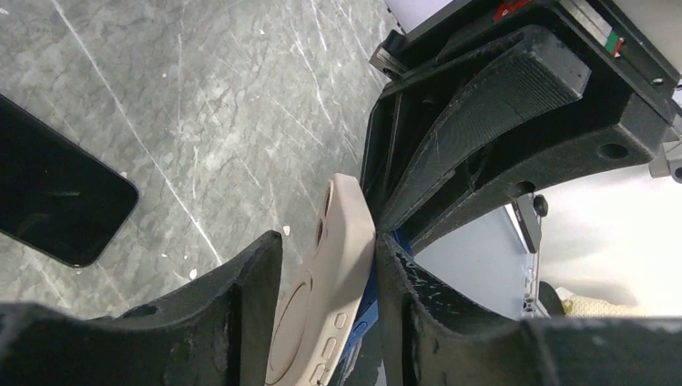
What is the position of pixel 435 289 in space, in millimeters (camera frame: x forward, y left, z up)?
(90, -22, -22)

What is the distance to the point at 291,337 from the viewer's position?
16.5 cm

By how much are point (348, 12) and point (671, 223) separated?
114.9cm

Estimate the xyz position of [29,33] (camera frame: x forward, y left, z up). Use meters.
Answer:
(0.273, 0.218, 0.112)

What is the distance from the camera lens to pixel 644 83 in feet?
0.36

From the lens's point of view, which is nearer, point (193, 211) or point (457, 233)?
point (193, 211)

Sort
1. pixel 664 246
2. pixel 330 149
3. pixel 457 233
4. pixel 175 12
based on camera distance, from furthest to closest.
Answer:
pixel 664 246, pixel 457 233, pixel 330 149, pixel 175 12

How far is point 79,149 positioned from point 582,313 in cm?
171.6

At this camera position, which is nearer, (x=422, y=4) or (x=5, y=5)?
(x=5, y=5)

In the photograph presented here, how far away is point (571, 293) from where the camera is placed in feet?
5.12

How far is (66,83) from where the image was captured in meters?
0.28

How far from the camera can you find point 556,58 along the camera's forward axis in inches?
3.95

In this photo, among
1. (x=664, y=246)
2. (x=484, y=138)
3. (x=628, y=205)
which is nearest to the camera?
(x=484, y=138)

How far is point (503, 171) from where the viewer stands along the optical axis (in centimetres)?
13.8

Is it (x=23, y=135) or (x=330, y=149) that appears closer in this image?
(x=23, y=135)

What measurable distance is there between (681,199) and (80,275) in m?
1.33

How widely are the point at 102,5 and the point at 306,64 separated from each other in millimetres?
217

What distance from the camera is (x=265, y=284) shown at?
0.11 meters

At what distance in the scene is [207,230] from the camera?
1.115ft

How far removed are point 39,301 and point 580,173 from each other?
0.31m

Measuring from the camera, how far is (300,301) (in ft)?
0.56

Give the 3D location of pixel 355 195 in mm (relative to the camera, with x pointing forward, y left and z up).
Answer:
(161, -6, -1)

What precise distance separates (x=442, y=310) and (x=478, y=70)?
0.08m
